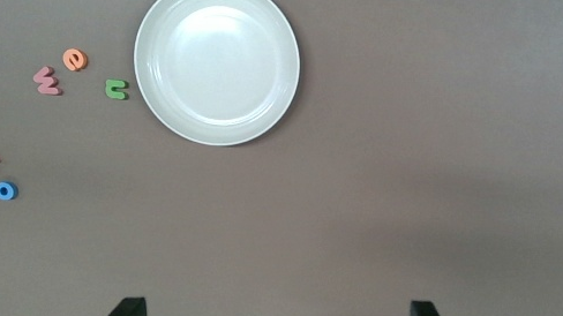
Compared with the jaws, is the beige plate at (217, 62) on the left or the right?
Left
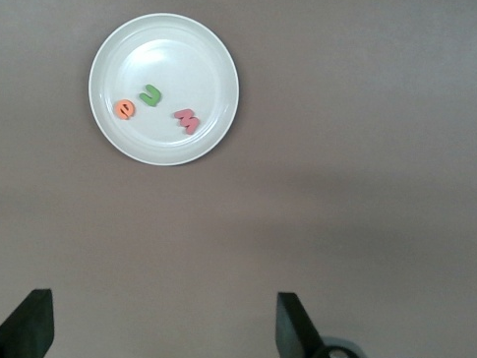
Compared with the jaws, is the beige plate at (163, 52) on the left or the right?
Left
